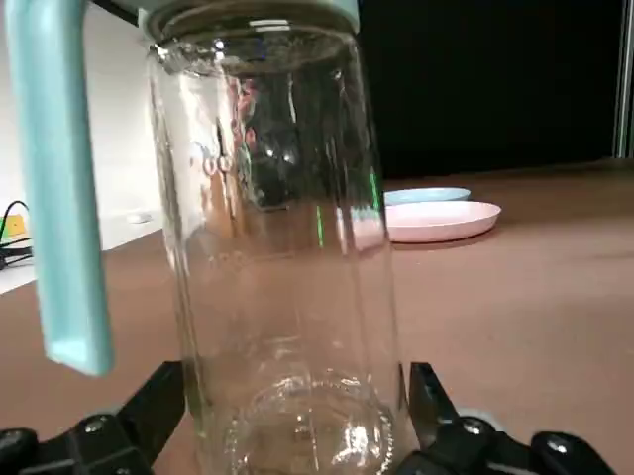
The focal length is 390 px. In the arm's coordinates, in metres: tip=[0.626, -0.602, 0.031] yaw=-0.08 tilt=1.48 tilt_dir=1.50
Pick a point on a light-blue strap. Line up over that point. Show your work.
Light-blue strap: pixel (59, 188)
Spot straight below the gripper: (308, 433)
Error right in the image ≈ -0.031 m
Error up in the image ≈ -0.070 m (as if seen from straight overhead; perspective puts the point's pixel above the landing spot)
Image right, in the arm's axes = (cos(yaw), sin(yaw)) = (cos(-0.08), sin(-0.08)) = (0.997, -0.080)
Image up, in the arm's axes = (-sin(yaw), cos(yaw)) = (0.080, 0.997)
Move = error right * image right + error up * image up = -0.031 * (0.997, -0.080) + (-0.070) * (0.080, 0.997) = (-0.037, -0.067) m
Goal = tip + move = (0.626, -0.602) + (-0.037, -0.067) = (0.589, -0.669) m
Distance to move = sqrt((-0.037)^2 + (-0.067)^2) = 0.077 m
Lined up to begin with (within 0.02 m)? 0.077 >= 0.02, so no
